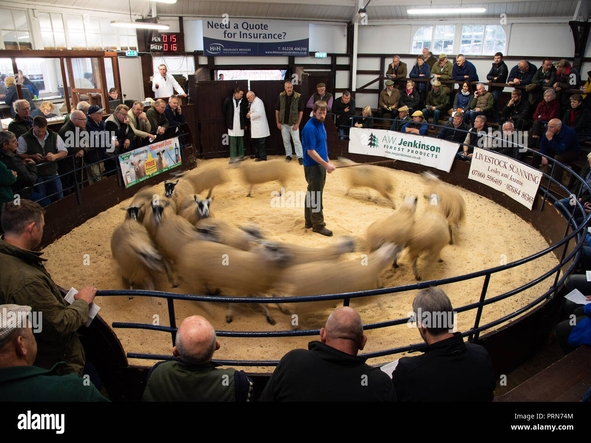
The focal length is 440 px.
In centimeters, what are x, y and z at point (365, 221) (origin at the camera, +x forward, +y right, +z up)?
(750, 120, 0)

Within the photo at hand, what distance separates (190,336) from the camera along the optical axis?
218cm

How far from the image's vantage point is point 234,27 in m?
15.1

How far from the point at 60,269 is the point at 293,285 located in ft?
11.1

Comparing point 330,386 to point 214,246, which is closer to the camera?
point 330,386

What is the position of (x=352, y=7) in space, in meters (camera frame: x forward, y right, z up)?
(15.40, 2.00, 7.55)

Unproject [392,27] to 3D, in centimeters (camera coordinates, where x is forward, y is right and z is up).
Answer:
(1571, 348, 700)

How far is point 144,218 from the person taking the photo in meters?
5.86

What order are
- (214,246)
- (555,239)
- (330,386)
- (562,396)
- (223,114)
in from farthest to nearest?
(223,114) > (555,239) > (214,246) > (562,396) > (330,386)

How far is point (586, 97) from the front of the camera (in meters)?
9.59

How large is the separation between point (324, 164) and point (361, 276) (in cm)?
243

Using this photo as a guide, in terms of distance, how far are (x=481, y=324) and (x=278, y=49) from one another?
13681 mm

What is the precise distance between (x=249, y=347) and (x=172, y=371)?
219 cm

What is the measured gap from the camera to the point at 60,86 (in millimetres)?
11625

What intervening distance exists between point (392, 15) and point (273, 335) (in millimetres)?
14931

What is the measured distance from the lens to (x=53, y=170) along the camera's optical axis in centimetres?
671

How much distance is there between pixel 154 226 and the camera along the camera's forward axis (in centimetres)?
560

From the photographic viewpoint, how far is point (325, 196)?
8.95 meters

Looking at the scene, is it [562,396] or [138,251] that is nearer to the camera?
[562,396]

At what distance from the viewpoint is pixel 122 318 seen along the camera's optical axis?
4746mm

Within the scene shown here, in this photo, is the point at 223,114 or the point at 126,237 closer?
the point at 126,237

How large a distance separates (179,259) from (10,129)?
11.9ft

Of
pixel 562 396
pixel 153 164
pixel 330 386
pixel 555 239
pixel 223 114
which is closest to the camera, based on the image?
pixel 330 386
